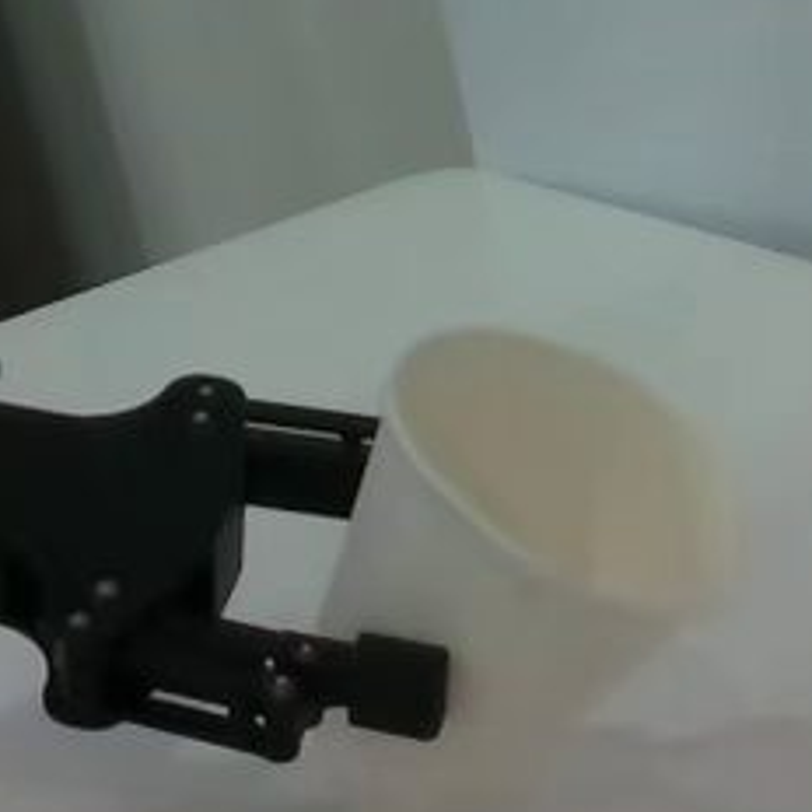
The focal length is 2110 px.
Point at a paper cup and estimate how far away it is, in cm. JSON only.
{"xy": [544, 519], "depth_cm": 43.0}
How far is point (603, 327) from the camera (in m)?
0.716
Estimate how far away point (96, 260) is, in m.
1.746
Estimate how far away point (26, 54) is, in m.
1.726
